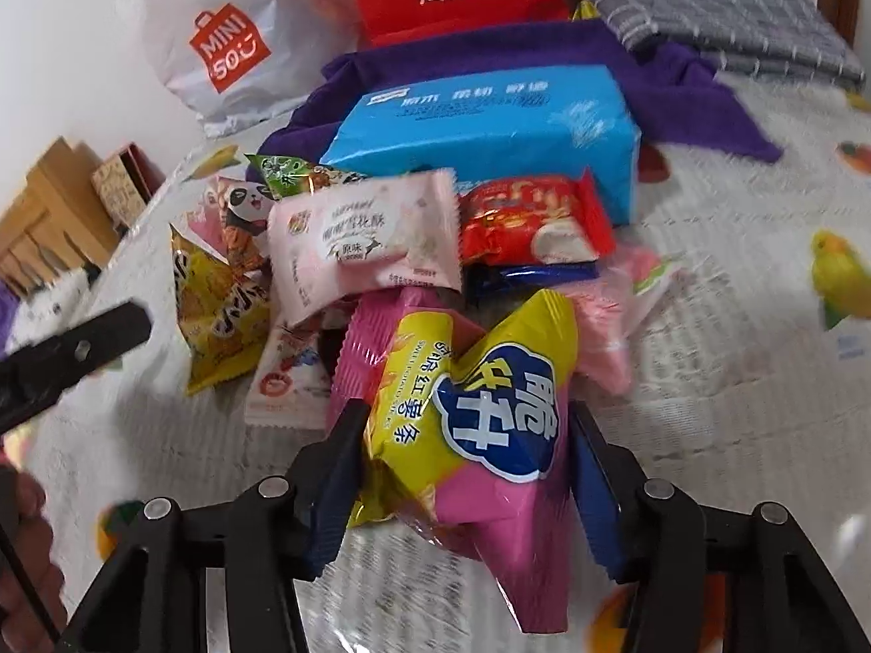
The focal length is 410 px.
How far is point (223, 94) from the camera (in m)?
0.382
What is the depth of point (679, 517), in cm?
6.4
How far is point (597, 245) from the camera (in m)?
0.145
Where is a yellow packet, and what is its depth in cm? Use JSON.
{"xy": [223, 311], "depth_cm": 17.3}
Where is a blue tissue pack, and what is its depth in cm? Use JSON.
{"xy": [545, 118], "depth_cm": 16.8}
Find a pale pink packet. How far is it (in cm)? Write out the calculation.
Position in the image: (378, 233)
Edges: (272, 264), (458, 224)
Apparent size = √((458 - 272)² + (264 - 224)²) = 190 px
True size ≈ 6.9 cm
Depth = focal length × true size / apparent size = 410 × 6.9 / 190 = 14.9 cm
